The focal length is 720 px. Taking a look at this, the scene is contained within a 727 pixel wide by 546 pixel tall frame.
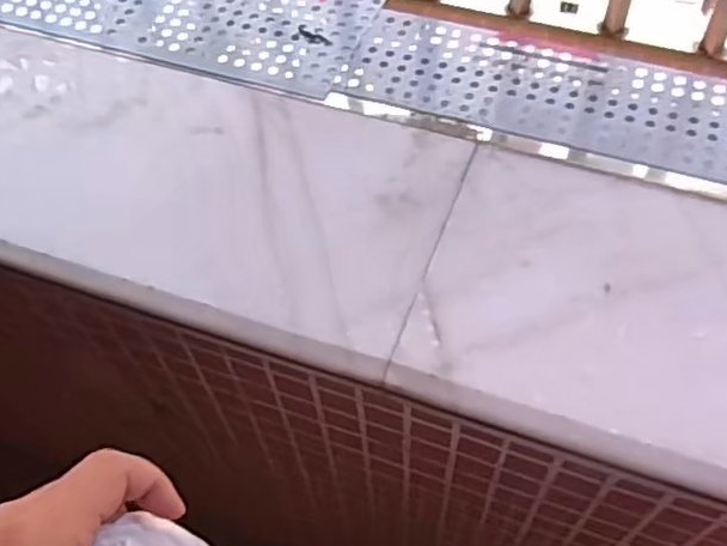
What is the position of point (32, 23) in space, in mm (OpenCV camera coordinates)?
(-401, -303, 896)

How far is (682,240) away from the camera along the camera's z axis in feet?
2.068

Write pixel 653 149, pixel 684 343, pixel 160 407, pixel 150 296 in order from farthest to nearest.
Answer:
pixel 160 407
pixel 653 149
pixel 150 296
pixel 684 343

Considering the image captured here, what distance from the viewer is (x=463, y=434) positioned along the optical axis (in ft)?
2.351

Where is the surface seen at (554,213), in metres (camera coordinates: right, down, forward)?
(0.175, -0.054, 0.657)

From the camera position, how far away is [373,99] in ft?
2.520

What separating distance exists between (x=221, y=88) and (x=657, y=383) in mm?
529

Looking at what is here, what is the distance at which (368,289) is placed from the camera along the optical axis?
62.3cm

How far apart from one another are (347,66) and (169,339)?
0.361 meters

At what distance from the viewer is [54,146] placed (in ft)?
2.511

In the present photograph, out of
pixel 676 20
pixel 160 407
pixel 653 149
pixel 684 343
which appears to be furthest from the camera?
pixel 160 407

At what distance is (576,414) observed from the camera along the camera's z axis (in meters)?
0.546

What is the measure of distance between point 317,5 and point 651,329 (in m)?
0.551

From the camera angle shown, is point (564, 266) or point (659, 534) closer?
point (564, 266)

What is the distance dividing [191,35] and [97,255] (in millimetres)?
318

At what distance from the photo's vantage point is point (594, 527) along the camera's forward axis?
2.594 ft

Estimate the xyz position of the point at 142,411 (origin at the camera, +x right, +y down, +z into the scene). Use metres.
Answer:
(-0.317, 0.199, 1.047)

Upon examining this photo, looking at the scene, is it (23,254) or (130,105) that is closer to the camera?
(23,254)

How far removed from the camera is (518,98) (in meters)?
0.759

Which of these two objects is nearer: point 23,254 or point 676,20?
point 23,254

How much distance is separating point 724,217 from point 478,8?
0.389m

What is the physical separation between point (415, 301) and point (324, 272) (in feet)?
0.282

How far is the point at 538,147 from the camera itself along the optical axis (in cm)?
71.1
